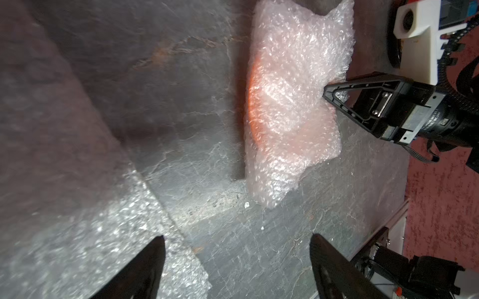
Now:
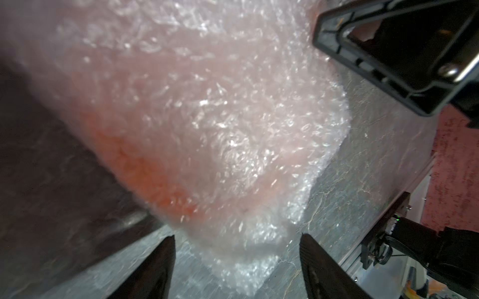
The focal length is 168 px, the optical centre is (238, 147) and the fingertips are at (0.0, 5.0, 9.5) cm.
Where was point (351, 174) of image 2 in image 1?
[342, 201]
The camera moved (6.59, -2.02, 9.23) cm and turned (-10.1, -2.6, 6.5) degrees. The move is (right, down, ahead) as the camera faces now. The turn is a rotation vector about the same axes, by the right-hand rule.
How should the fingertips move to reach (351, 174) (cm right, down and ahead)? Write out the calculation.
In image 1: (342, 201)
Lens distortion: small, but non-square pixels can throw off triangulation
Estimated depth ≈ 23.4 cm
Right of the camera ≈ 15.9 cm
Down from the camera ≈ 3.5 cm
Offset = (right, down, depth) - fingertips = (15.9, 3.5, 23.4) - (0.0, 5.0, 9.5) = (15.9, -1.5, 13.9) cm
Is that point where the fingertips would close? no
